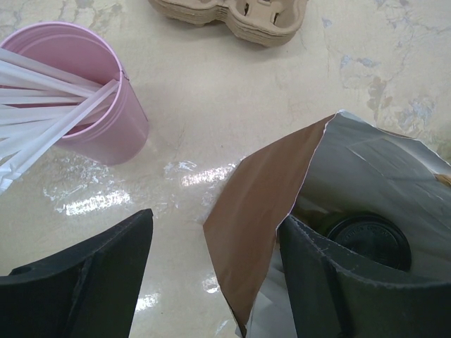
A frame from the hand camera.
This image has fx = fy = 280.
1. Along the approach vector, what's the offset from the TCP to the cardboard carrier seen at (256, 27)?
0.294 m
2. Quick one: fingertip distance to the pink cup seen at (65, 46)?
0.239 m
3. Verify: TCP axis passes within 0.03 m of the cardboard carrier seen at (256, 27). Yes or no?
no
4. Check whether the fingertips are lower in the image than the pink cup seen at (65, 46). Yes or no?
yes
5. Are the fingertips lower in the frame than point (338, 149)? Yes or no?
yes
